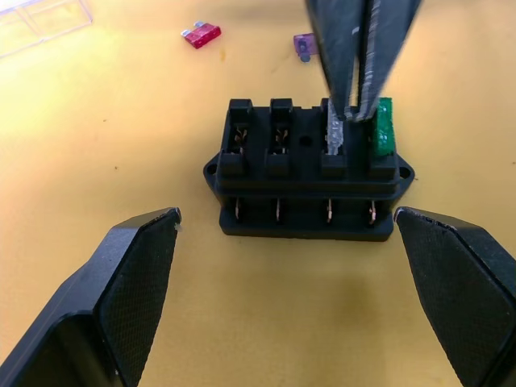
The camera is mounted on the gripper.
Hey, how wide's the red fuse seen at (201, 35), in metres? 0.018 metres.
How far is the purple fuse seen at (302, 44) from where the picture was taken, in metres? 0.167 metres.
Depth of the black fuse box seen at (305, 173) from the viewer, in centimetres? 10.4 centimetres.
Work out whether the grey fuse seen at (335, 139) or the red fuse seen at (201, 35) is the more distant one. The red fuse.
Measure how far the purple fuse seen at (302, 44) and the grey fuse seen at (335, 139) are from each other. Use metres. 0.088 metres.
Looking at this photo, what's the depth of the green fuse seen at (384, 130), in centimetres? 9.9 centimetres.
